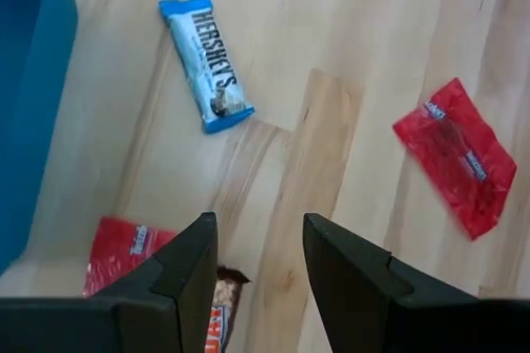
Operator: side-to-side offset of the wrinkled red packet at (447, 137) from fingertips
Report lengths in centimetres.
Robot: It comes to 14.9 centimetres right.
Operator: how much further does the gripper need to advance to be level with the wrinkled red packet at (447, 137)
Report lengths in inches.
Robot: The wrinkled red packet at (447, 137): 5.7 inches.
